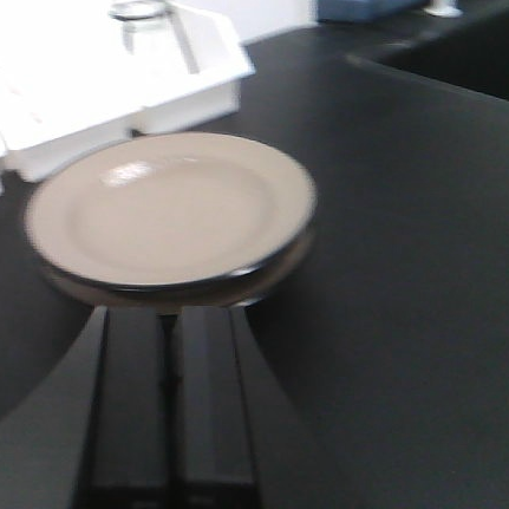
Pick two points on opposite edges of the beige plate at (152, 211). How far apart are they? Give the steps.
Real size ≈ 22.2 cm
Endpoints: (26, 226), (314, 193)
Apparent size = sqrt((314 - 26)^2 + (226 - 193)^2) = 290 px
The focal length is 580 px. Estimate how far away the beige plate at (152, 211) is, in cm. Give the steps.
Distance = focal length * real size / apparent size = 580 * 22.2 / 290 = 44.4 cm
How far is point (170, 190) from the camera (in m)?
0.513
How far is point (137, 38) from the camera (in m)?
0.722
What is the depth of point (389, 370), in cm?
38.2
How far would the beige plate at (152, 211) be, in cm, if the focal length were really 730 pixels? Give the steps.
Distance = focal length * real size / apparent size = 730 * 22.2 / 290 = 55.9 cm
